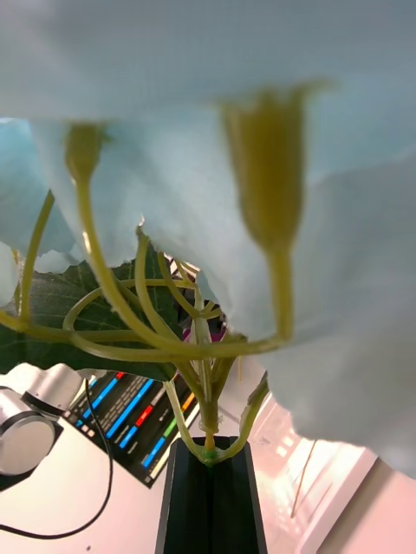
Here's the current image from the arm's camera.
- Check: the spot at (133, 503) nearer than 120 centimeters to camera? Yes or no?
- no
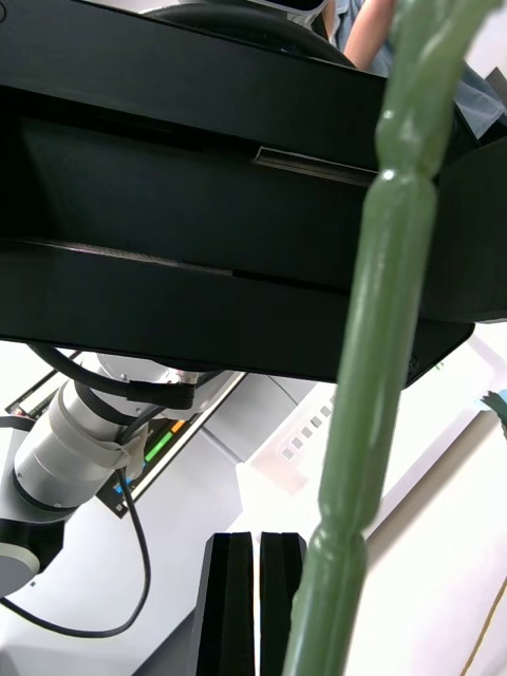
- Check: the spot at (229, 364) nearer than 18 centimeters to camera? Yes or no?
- yes
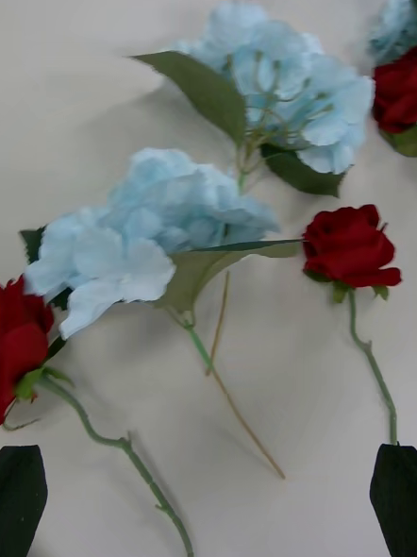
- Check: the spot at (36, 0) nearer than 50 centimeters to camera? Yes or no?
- yes
